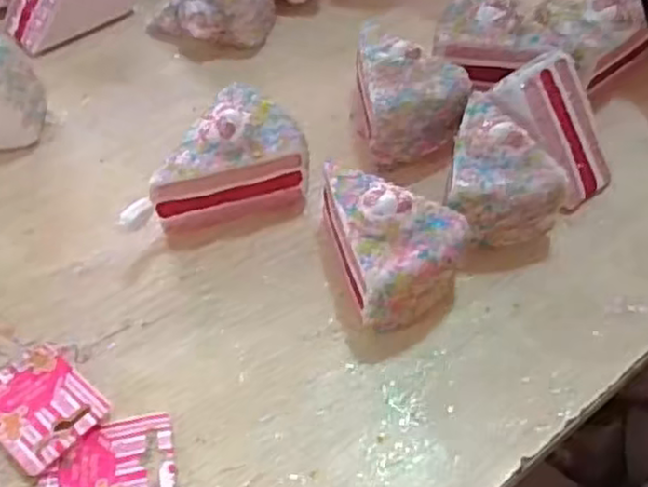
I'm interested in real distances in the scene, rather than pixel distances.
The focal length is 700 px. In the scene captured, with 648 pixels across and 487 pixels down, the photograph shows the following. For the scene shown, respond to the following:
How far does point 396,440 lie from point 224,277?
0.131 m

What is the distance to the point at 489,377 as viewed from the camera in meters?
0.356

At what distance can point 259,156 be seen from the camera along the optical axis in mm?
383

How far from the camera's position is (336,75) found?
0.487m

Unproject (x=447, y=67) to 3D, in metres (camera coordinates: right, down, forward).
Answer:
(0.074, -0.106, 0.418)

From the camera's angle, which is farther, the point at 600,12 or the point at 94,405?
the point at 600,12

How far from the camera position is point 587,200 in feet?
1.403

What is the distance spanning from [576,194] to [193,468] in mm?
268

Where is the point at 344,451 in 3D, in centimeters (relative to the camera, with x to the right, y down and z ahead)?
(1.0, 9.7, 33.1)

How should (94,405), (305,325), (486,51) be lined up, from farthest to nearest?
(486,51), (305,325), (94,405)

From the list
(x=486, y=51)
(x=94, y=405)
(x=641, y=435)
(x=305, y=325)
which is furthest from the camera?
(x=641, y=435)

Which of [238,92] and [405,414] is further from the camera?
[238,92]

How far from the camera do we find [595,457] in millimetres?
595

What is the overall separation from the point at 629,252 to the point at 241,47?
0.299m

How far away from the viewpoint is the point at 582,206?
1.397ft

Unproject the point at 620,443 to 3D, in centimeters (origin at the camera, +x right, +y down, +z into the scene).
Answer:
(24.8, 16.7, 58.6)

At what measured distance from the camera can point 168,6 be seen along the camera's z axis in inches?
19.75

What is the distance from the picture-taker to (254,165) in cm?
38.3

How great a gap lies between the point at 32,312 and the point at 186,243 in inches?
3.49

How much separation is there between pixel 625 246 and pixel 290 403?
0.217m

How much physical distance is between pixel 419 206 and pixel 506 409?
0.109 meters

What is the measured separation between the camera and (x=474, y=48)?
0.447 m

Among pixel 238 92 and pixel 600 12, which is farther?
pixel 600 12
